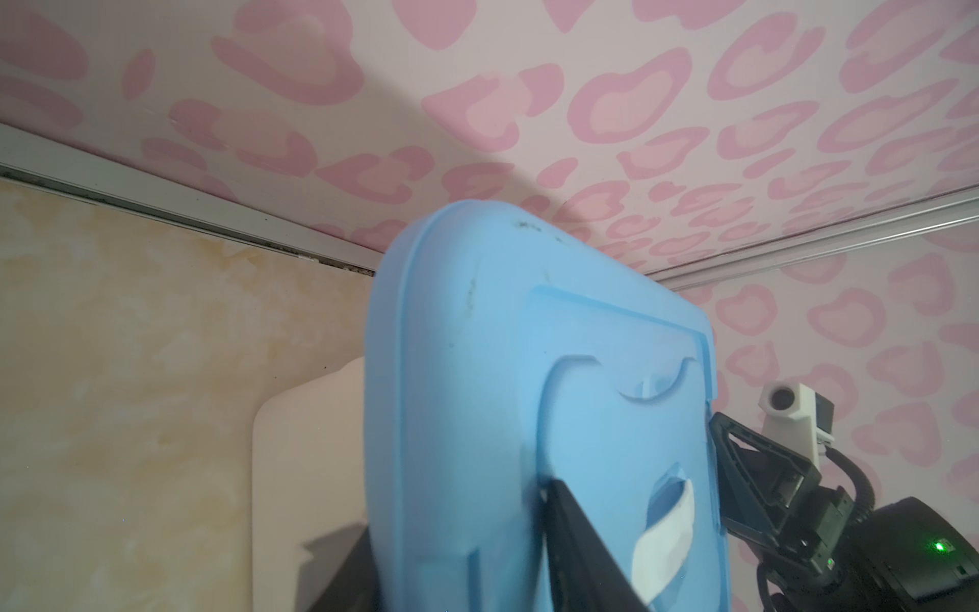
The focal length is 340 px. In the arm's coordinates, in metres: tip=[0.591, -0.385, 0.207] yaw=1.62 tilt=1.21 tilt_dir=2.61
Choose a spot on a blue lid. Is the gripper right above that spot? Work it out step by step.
Blue lid: pixel (538, 366)
Spot straight below the gripper: (193, 491)
Gap right in the image ~ 0.000 m
Gap up in the image ~ 0.032 m
Image right, in the arm's axes = (cos(yaw), sin(yaw)) = (cos(1.62), sin(1.62)) = (-0.049, 0.999)
Image up, in the arm's axes = (-sin(yaw), cos(yaw)) = (-0.999, -0.049)
Move = gap right * image right + gap up * image up = 0.000 * (-0.049, 0.999) + 0.032 * (-0.999, -0.049) = (-0.032, -0.002) m
Goal = tip + move = (0.591, -0.385) + (-0.032, -0.002) = (0.559, -0.387) m
Distance to move = sqrt((-0.032)**2 + (-0.002)**2) = 0.032 m
Lined up (within 0.02 m)? 0.032 >= 0.02, so no
